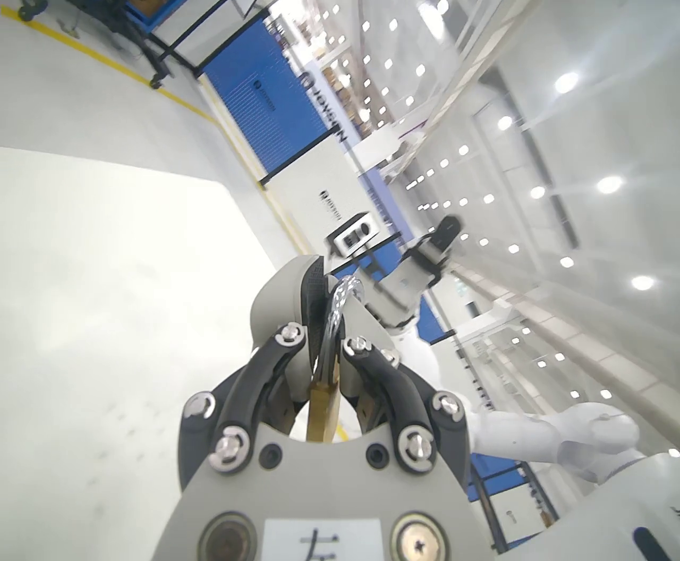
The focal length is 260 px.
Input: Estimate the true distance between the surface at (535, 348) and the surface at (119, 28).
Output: I'd say 308.9 in.
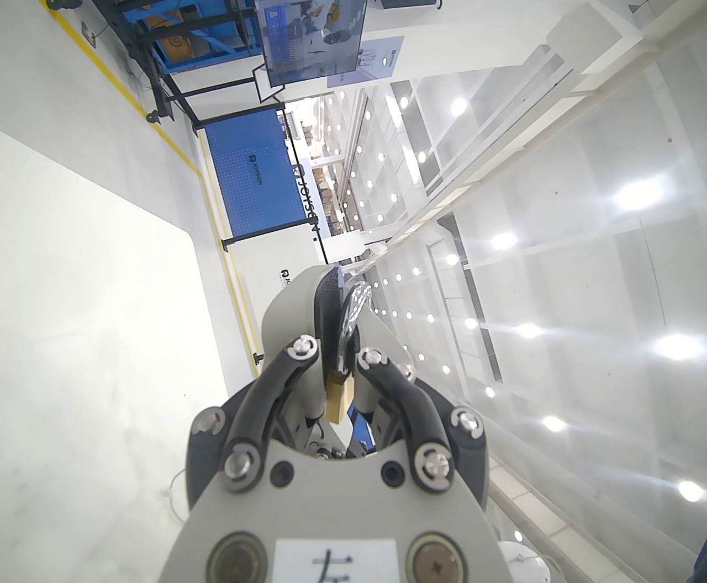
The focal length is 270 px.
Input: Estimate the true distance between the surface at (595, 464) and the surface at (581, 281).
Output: I'd say 125.9 in.
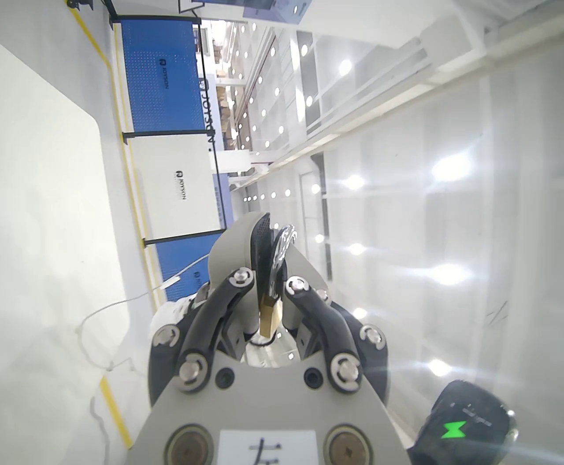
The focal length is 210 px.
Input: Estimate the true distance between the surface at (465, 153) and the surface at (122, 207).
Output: I'd say 201.7 in.
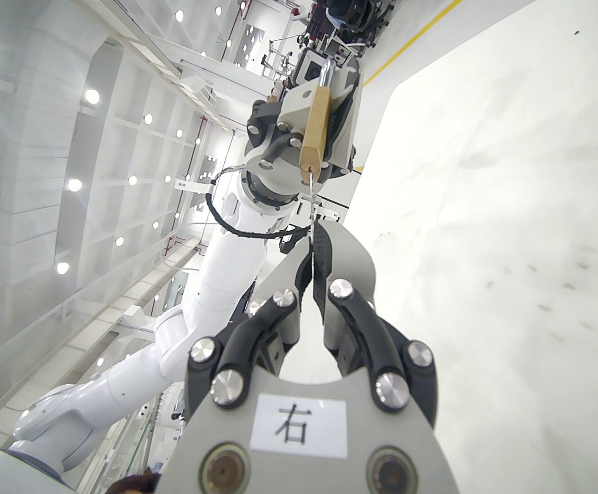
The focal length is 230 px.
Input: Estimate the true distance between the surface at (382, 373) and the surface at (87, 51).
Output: I'd say 164.9 in.
